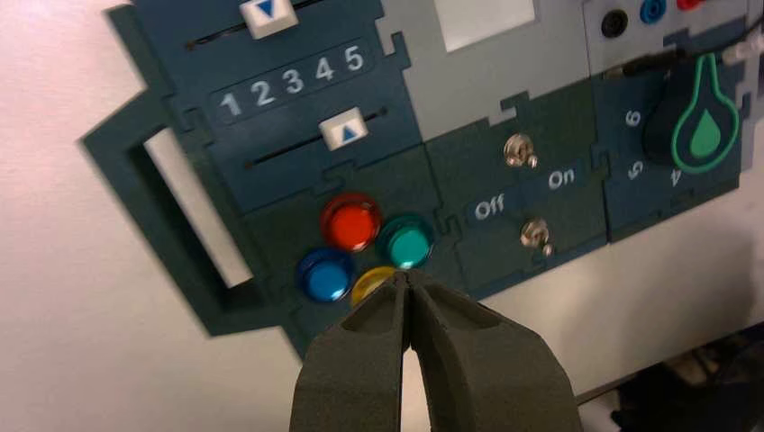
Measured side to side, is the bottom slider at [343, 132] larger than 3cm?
nope
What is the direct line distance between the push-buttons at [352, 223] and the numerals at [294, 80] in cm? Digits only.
7.3
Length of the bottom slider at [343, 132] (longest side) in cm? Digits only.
2.0
